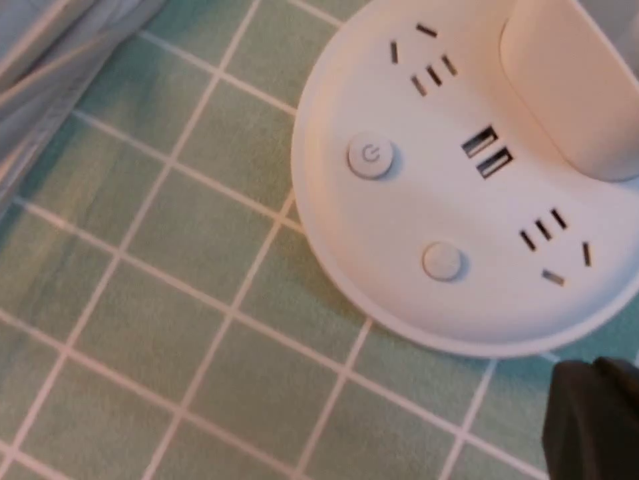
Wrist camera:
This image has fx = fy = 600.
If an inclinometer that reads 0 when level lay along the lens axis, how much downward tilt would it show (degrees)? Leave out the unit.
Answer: 81
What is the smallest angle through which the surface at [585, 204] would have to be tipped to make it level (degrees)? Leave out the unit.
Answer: 2
